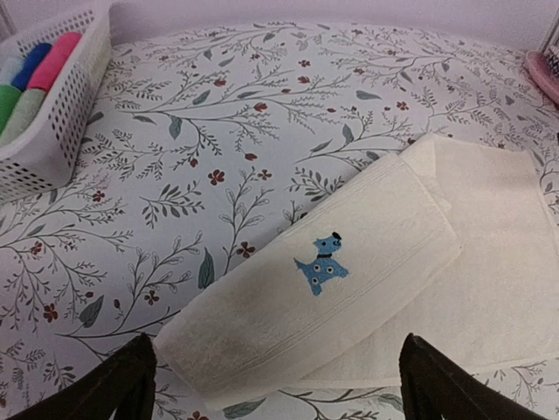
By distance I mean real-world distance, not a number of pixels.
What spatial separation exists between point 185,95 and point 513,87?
52.3cm

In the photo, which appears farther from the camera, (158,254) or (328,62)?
(328,62)

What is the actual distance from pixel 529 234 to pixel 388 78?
0.263 meters

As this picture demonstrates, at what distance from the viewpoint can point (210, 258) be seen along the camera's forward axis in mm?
236

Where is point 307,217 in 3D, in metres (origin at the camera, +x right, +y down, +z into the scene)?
(0.023, 0.009, 0.229)

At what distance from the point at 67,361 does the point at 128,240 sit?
4.93 inches

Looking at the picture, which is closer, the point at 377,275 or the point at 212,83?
the point at 377,275

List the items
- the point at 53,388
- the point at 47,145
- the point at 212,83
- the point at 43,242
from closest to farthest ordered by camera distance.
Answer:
the point at 53,388, the point at 47,145, the point at 43,242, the point at 212,83

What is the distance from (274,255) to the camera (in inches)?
8.35

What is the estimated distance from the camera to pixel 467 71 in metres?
0.381

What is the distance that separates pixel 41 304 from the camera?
21.0cm

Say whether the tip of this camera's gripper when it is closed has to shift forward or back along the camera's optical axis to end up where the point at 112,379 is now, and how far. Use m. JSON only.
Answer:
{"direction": "back", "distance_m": 0.029}

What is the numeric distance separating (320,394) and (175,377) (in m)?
0.106

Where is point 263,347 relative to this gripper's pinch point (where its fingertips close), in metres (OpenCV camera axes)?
(-0.009, 0.042, 0.088)

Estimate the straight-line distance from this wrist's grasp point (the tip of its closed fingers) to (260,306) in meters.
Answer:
0.102

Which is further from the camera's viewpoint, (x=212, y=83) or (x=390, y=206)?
(x=212, y=83)

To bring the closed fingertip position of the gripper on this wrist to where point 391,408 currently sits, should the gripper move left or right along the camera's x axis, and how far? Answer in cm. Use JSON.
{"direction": "right", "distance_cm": 8.3}

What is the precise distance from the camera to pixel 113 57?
413mm

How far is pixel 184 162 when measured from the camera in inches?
11.31

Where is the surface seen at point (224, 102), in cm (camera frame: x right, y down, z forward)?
(-6.1, -12.0, 33.2)

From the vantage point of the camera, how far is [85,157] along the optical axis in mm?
297

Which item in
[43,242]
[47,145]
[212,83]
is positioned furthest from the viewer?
[212,83]

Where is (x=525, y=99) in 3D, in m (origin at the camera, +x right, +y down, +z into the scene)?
(0.416, -0.178, 0.357)

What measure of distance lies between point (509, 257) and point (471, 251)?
4.8cm

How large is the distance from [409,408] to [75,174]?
1.176 ft

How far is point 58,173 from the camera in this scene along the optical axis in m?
0.249

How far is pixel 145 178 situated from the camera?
0.913 feet
